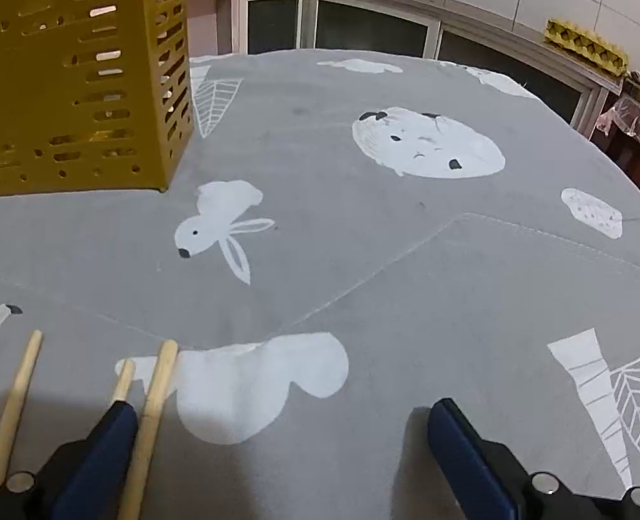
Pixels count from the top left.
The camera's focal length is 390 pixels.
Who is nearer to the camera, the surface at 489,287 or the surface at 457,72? The surface at 489,287.
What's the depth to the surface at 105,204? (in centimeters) 17.5 cm.
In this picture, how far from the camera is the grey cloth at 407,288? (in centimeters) 15.7 cm.
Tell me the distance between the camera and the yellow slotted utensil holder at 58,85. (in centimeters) 14.1 cm.
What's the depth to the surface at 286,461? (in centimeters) 10.4 cm.
